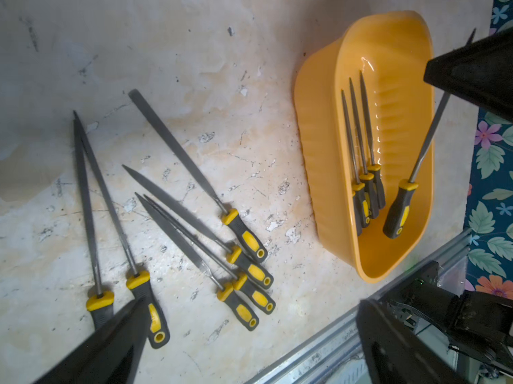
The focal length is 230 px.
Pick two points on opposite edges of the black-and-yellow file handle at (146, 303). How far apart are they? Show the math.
Actual size: about 6.1 cm
Edges: (136, 276), (164, 345)
Apparent size = sqrt((164 - 136)^2 + (345 - 276)^2) = 74 px
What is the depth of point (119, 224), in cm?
16.8
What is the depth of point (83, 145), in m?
0.152
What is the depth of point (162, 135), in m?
0.177
